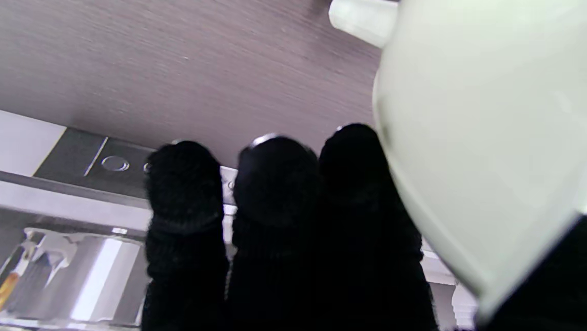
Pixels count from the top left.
<question>Tell me if the point at <26, 158> is farther away than the point at <103, 74>. Return a boolean.</question>
<answer>True</answer>
<question>Depth estimate for the point at <276, 35>, please. Report lengths in cm. A rough figure will do. Leave out the unit.</question>
<answer>15</answer>
<question>is the point at <376, 36> behind the point at <57, 230> depth-wise
Return a boolean.</question>
<answer>False</answer>
<question>Quick one: depth of the point at <127, 102>? Report lengths in cm. A rough figure will do. Leave out the unit.</question>
<answer>24</answer>
<question>Could you tell me how far apart the point at <26, 158> and the point at <276, 35> really are? Report lengths in cm. A rough figure will do. Leave out the unit.</question>
<answer>30</answer>
